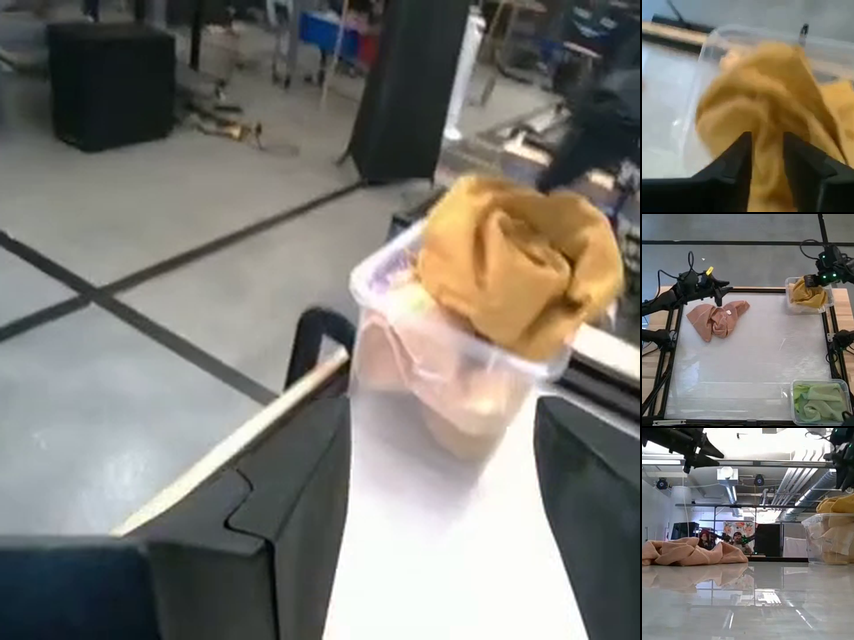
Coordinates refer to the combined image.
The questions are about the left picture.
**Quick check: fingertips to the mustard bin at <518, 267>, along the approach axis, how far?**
0.340 metres

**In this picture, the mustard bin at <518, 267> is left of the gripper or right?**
right

